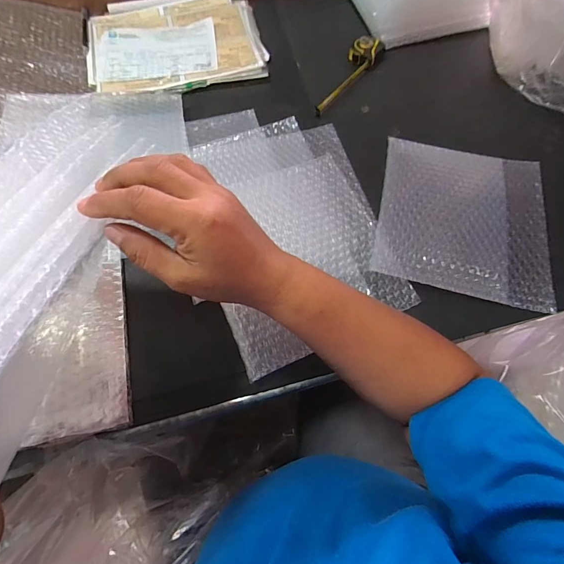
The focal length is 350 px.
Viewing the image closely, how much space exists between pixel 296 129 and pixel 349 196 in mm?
154

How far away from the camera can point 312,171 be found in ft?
1.648

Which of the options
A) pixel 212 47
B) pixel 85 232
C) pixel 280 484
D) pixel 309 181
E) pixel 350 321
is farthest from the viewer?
pixel 212 47

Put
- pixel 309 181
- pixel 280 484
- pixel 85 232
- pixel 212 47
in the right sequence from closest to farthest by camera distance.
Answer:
pixel 85 232
pixel 280 484
pixel 309 181
pixel 212 47

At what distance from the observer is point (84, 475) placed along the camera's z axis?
0.394 metres

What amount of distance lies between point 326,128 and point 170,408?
453 millimetres

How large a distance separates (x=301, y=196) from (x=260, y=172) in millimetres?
76

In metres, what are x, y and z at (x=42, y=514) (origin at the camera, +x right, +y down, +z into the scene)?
(-0.245, 0.239, 0.388)

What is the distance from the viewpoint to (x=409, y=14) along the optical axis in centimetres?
61.4

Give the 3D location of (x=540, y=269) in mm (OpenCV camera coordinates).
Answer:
(331, -17, 433)

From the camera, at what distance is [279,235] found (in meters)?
0.454

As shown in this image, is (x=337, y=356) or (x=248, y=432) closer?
(x=337, y=356)

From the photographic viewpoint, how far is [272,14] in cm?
71.4

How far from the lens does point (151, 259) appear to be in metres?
0.218

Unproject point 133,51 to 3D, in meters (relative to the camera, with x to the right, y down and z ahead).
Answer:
(-0.278, -0.436, 0.658)

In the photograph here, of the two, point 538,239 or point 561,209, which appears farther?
point 561,209

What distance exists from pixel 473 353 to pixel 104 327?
0.557 meters

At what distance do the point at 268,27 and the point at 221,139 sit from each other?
13.16 inches

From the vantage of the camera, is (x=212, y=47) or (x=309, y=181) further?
(x=212, y=47)

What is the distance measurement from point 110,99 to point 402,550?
685mm

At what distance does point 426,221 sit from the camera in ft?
1.504

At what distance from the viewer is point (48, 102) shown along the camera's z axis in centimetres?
55.7

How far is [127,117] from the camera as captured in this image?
0.550 meters
